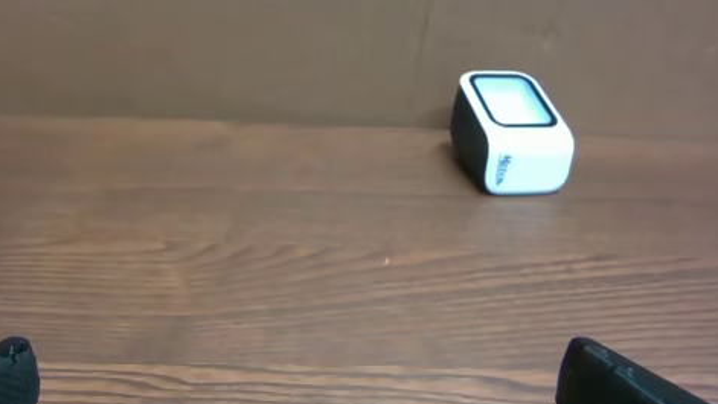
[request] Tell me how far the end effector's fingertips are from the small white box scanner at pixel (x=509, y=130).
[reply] About 17.4 in straight-line.
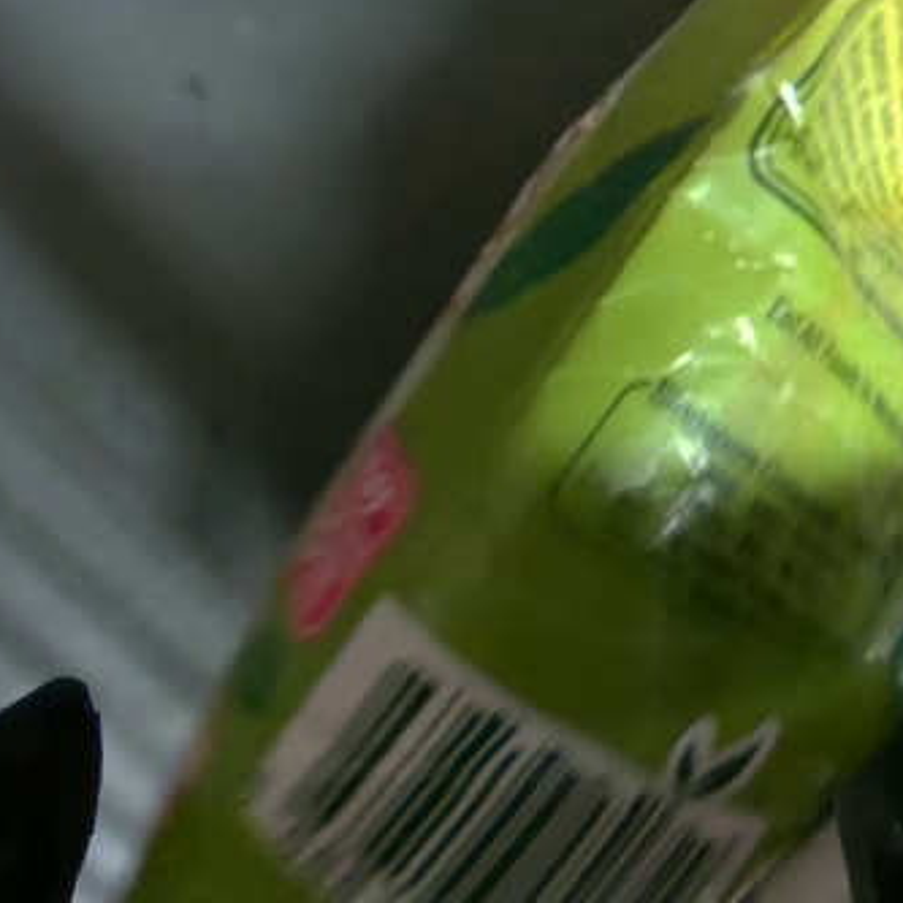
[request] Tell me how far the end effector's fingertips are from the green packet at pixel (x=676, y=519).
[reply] About 1.8 in straight-line.
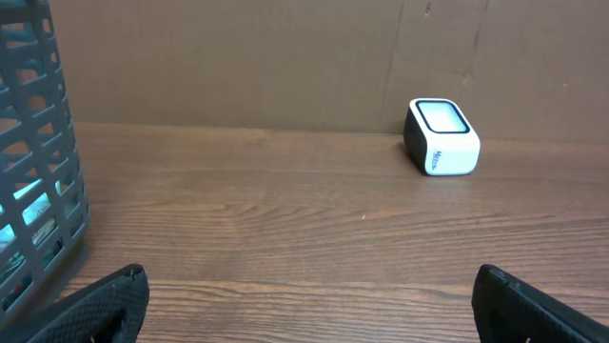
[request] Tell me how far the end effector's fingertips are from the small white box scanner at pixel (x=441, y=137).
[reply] About 17.3 in straight-line.
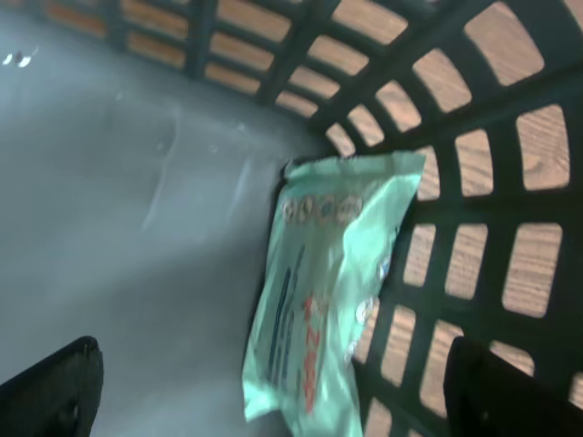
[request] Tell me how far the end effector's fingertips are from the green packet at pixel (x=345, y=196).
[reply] About 3.2 in straight-line.
